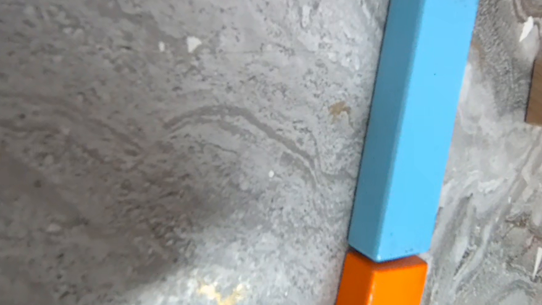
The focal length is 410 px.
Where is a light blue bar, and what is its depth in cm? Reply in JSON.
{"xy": [433, 7], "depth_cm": 13.0}
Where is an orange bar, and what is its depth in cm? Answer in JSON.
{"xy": [379, 297], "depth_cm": 13.9}
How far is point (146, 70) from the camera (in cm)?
9.6
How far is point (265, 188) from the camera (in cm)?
12.1
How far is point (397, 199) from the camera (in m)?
0.136
